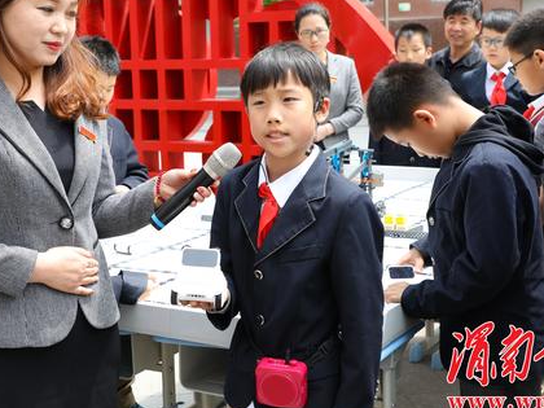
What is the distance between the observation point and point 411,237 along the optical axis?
3.17m

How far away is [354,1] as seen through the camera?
4.60 m

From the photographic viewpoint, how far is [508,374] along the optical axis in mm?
2290

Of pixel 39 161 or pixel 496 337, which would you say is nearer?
pixel 39 161

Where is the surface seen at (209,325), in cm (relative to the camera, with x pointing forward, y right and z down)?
(230, -18, 35)

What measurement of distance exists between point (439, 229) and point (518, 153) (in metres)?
0.31

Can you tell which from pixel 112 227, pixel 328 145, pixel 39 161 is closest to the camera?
pixel 39 161

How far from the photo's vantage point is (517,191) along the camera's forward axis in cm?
221

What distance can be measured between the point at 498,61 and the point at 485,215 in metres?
2.98

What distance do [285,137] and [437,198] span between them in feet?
2.06

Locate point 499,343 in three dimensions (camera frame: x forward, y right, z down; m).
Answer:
(2.31, 0.64, 0.39)

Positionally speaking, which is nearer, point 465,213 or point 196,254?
point 196,254

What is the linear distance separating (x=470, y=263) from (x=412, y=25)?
3.62m

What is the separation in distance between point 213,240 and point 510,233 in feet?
2.60

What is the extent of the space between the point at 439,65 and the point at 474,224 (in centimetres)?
322

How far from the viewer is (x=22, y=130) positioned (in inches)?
69.5

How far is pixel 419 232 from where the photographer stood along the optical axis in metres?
3.19

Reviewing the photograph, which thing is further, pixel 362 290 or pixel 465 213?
pixel 465 213

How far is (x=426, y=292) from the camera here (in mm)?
2298

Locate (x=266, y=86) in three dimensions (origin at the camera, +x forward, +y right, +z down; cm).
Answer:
(197, -1, -29)

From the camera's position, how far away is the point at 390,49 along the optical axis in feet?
15.0

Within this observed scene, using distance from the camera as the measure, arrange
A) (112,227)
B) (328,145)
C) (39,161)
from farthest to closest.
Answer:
(328,145), (112,227), (39,161)

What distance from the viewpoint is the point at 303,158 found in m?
2.03
